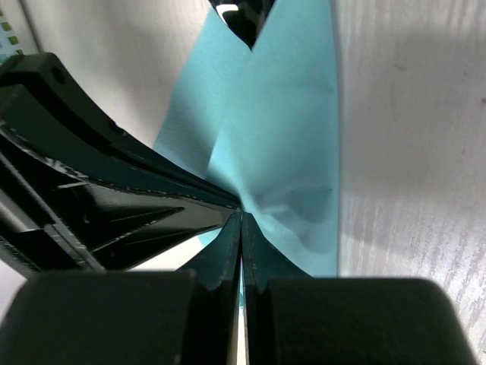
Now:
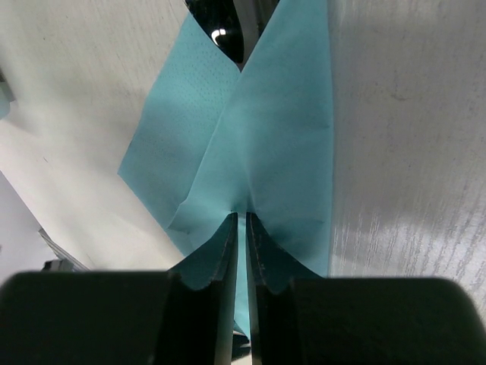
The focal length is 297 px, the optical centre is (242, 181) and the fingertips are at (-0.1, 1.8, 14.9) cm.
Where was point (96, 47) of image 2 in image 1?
[137, 41]
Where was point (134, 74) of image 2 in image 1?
[167, 63]
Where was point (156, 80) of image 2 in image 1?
[185, 67]
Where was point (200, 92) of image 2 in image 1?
[220, 74]
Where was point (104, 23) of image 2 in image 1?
[145, 18]
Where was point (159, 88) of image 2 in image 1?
[186, 74]
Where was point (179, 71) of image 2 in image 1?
[204, 57]
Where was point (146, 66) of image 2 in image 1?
[178, 55]
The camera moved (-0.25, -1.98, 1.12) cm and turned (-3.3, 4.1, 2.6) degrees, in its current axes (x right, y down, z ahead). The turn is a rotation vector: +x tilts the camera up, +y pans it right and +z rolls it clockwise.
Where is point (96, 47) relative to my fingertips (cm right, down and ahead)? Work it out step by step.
Same point in image 1: (137, 41)
Lens distortion: small
Corrected for the turn = (137, 41) rotated by (3.3, -4.1, -2.6) degrees = (102, 21)
Shift in y = 21 − 47 = -26 px
Pixels from centre = 21 − 181 = -160 px
Depth = (focal length × move down − pixels from centre × move ahead) / shift = (297 × (-1.98) − (-160) × 1.12) / (-26) = (-588.06 − (-179.2)) / (-26) = -408.86 / (-26) = 15.7 cm
Right of the camera = (x − centre x) × depth / focal length = (96 − 242) × 15.7 / 297 = -7.7 cm
Down from the camera = (y − centre y) × depth / focal length = (47 − 181) × 15.7 / 297 = -7.1 cm
Offset = (right, down, depth) − fingertips = (-7.7, -7.1, 15.7) − (-0.1, 1.8, 14.9) = (-7.6, -8.9, 0.8) cm
If I closed now, would that point be between the fingertips? no
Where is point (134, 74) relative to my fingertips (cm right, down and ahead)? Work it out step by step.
Same point in image 1: (167, 63)
Lens distortion: small
Corrected for the turn = (167, 63) rotated by (3.3, -4.1, -2.6) degrees = (136, 44)
Shift in y = 44 − 74 = -30 px
Pixels from centre = 44 − 181 = -137 px
Depth = (focal length × move down − pixels from centre × move ahead) / shift = (297 × (-1.98) − (-137) × 1.12) / (-30) = (-588.06 − (-153.44)) / (-30) = -434.62 / (-30) = 14.5 cm
Right of the camera = (x − centre x) × depth / focal length = (134 − 242) × 14.5 / 297 = -5.3 cm
Down from the camera = (y − centre y) × depth / focal length = (74 − 181) × 14.5 / 297 = -5.2 cm
Offset = (right, down, depth) − fingertips = (-5.3, -5.2, 14.5) − (-0.1, 1.8, 14.9) = (-5.2, -7.0, -0.4) cm
If I closed now, would that point be between the fingertips? no
